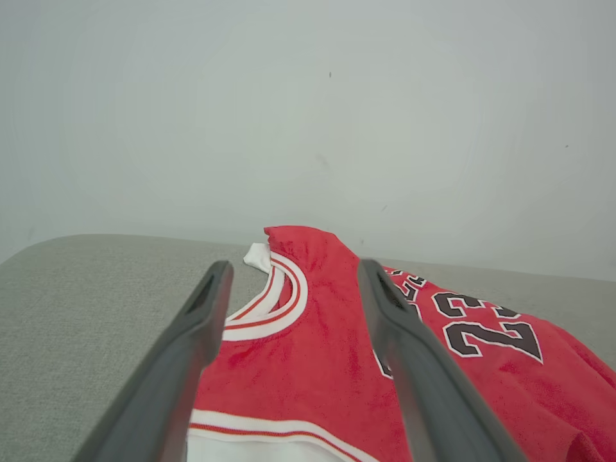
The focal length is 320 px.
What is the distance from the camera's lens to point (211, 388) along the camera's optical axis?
0.696 feet

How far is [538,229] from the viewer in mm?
780

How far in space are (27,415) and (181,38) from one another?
1.780 ft

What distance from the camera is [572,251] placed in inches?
32.61

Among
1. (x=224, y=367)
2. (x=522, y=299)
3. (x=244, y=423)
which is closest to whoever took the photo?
(x=244, y=423)

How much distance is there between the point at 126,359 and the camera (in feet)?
0.75

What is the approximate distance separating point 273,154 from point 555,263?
30.55 inches

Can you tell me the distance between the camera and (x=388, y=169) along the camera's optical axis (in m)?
0.66

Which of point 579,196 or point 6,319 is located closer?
point 6,319

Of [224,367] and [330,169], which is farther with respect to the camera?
[330,169]

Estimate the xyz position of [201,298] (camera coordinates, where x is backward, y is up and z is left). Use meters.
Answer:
(-0.087, -0.019, 0.029)

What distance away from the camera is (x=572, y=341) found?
307 millimetres

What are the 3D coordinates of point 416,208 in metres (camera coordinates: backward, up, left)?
(-0.708, 0.049, -0.239)

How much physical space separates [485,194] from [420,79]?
30.1cm

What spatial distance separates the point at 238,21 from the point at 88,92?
0.29m

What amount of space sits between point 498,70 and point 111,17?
0.69 m

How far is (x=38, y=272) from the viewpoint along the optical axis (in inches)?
12.20

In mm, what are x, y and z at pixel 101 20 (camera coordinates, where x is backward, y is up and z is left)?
(-471, 342, 333)

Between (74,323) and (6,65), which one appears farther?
(6,65)

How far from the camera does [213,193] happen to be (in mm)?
627

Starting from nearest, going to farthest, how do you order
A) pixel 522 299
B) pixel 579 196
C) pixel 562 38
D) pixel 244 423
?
pixel 244 423, pixel 522 299, pixel 562 38, pixel 579 196

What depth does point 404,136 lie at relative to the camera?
0.63m

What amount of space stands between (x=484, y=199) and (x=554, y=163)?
16.4 cm
